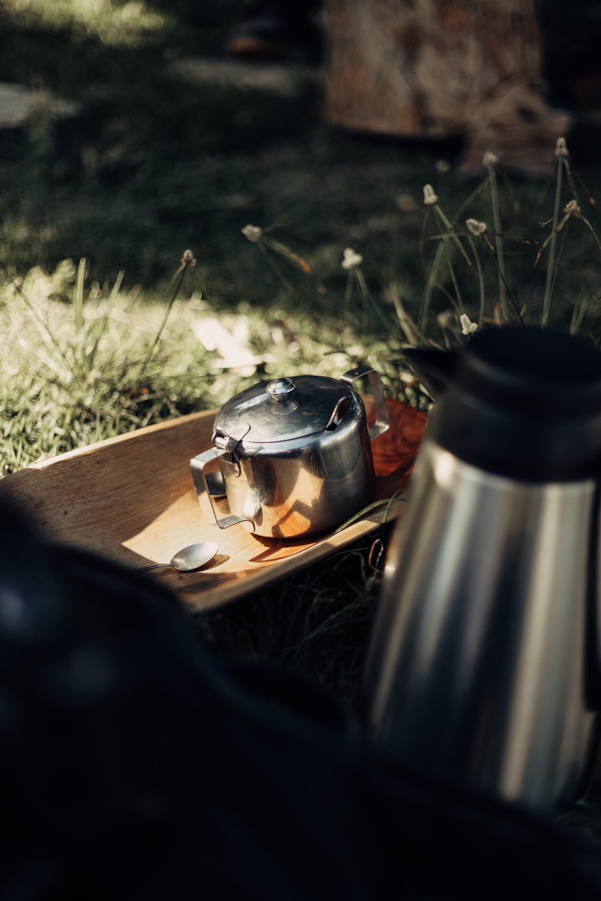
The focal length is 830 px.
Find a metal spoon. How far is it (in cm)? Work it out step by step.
Pixel: (189, 557)
Edge pixels: (139, 571), (218, 549)
Size in the image = √((218 − 139)² + (571 − 549)²) = 82 px
True size ≈ 5.6 cm
Distance from the camera = focal length × true size / size in the image = 830 × 5.6 / 82 = 56.7 cm
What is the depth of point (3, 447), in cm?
69.6
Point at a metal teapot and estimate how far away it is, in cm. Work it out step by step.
Pixel: (295, 454)
Edge pixels: (203, 513), (384, 398)
Size in the image = √((384 − 203)² + (513 − 398)²) = 214 px
True size ≈ 14.5 cm
Distance from the camera = focal length × true size / size in the image = 830 × 14.5 / 214 = 56.2 cm
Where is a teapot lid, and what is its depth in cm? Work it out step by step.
Pixel: (282, 408)
Edge pixels: (216, 424), (352, 392)
Size in the image = √((352 − 216)² + (424 − 392)²) = 140 px
True size ≈ 9.5 cm
Distance from the camera = focal length × true size / size in the image = 830 × 9.5 / 140 = 56.3 cm
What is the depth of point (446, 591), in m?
0.383
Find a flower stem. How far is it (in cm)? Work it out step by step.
Pixel: (552, 251)
Edge pixels: (544, 327), (561, 158)
Size in the image = √((561 − 544)² + (327 − 158)²) = 170 px
True size ≈ 12.8 cm
Distance from the camera = focal length × true size / size in the image = 830 × 12.8 / 170 = 62.5 cm
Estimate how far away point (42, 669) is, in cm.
30.1
